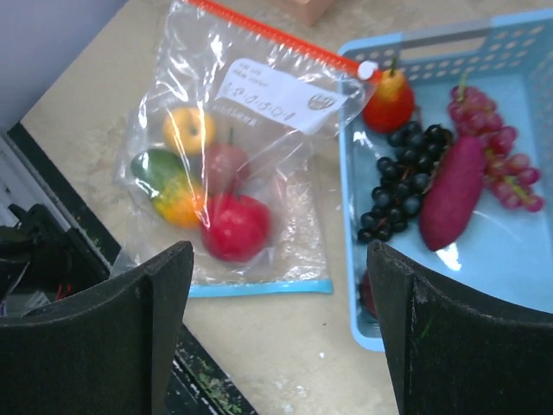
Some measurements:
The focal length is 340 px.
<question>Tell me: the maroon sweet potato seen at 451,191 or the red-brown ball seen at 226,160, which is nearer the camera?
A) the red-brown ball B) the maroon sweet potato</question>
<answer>B</answer>
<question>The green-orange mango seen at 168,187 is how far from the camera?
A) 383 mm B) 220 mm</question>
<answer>A</answer>
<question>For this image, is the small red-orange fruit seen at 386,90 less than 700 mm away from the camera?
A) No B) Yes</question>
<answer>B</answer>
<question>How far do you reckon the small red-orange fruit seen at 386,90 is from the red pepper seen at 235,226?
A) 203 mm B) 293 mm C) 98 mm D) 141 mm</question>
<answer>A</answer>
